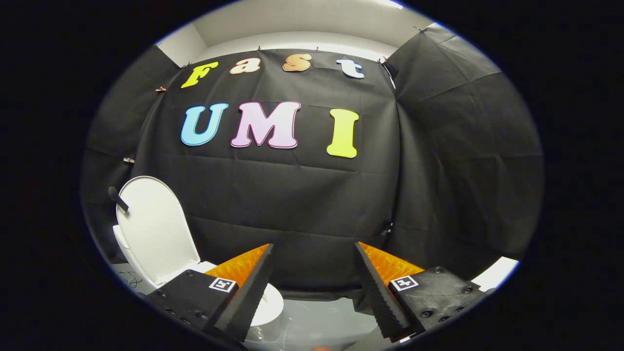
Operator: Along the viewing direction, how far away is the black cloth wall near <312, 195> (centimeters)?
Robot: Around 72.6 cm.
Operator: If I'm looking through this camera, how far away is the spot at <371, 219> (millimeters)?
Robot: Around 756 mm.
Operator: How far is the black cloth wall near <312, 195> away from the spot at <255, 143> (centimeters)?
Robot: Around 39.5 cm.
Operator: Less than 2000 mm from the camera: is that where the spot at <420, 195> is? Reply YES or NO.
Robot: YES.
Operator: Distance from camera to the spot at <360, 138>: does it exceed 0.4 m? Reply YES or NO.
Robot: YES.
